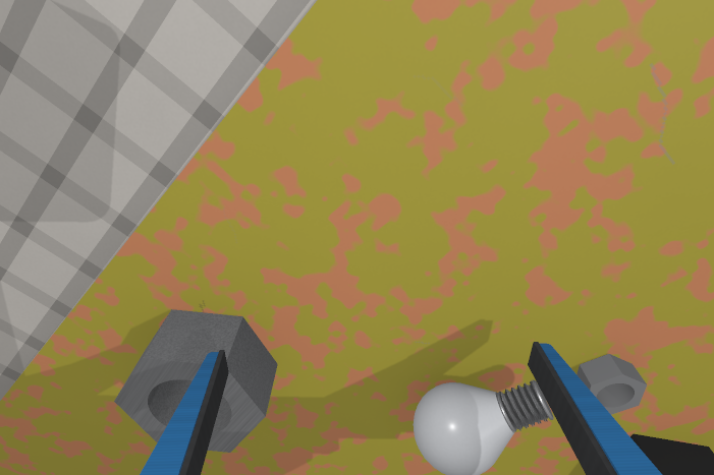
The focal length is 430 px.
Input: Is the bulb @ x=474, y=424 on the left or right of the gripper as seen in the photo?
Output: right
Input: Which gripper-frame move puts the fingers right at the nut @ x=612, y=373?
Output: right by 71 mm; down by 15 mm; forward by 7 mm
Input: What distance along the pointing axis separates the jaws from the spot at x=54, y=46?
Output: 23 mm
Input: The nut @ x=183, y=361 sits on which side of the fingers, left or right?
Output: left
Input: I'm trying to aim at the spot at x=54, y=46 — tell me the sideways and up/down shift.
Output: left by 75 mm; up by 74 mm
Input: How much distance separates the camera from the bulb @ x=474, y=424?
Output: 123 mm
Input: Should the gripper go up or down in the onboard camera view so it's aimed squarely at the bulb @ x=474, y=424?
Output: down
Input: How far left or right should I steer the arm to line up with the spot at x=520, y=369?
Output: right by 49 mm
